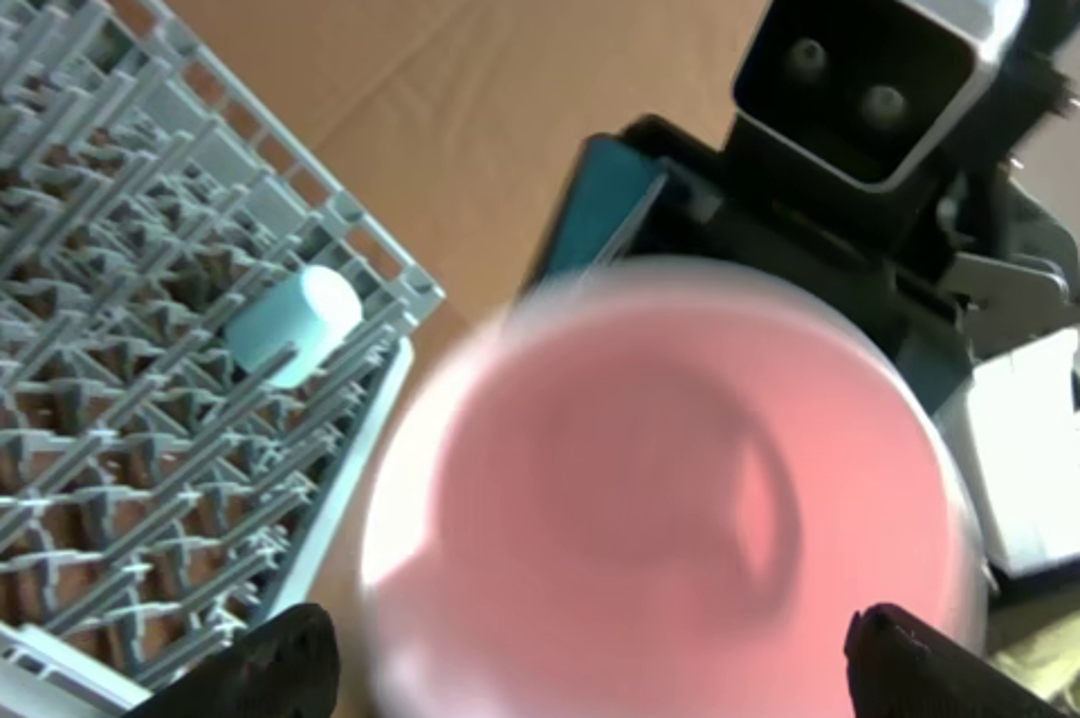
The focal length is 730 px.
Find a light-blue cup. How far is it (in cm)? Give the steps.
Location: (306, 313)
Endpoints: (246, 371), (341, 276)
Apparent span = sqrt((341 - 246)^2 + (371 - 276)^2) = 134 px
Actual span: about 10.4 cm
Distance = focal length * actual span / apparent span = 730 * 10.4 / 134 = 56.7 cm
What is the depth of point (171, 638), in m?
0.433
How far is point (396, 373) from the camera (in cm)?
72.7
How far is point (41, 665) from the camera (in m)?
0.306
